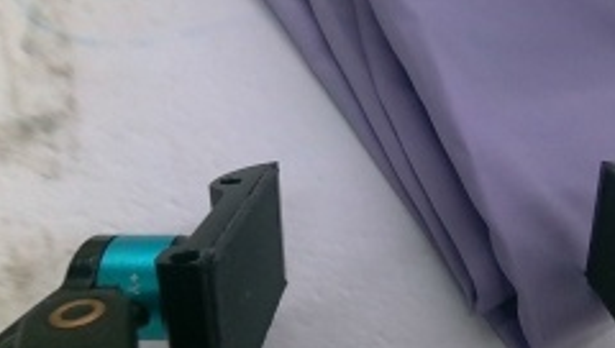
the cloth at (565, 83) depth (from camera) (m) ... 0.13
point (262, 3) depth (from camera) (m) ... 0.16
point (467, 241) depth (from camera) (m) ... 0.10
point (216, 116) depth (from camera) (m) ... 0.14
point (383, 218) depth (from camera) (m) ... 0.12
point (334, 290) depth (from camera) (m) ... 0.11
point (462, 218) distance from viewpoint (m) ... 0.10
direct distance the cloth at (565, 83)–point (334, 290) (m) ... 0.07
